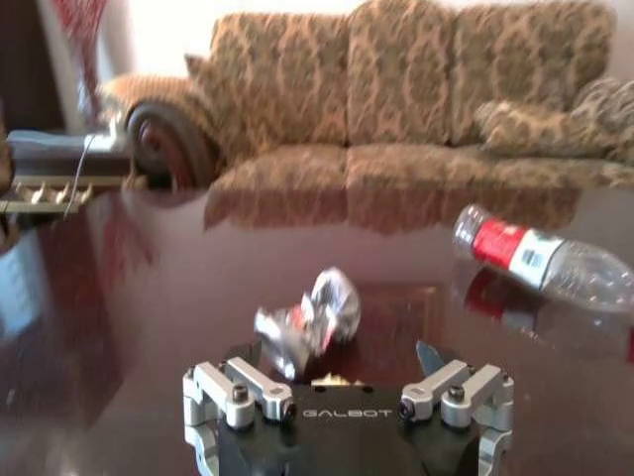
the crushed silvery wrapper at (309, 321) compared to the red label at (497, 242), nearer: the crushed silvery wrapper
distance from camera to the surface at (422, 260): 19 inches
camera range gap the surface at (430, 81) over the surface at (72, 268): 45 inches
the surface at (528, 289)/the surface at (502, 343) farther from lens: the surface at (528, 289)
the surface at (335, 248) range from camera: 20 inches
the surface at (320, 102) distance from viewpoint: 66 inches
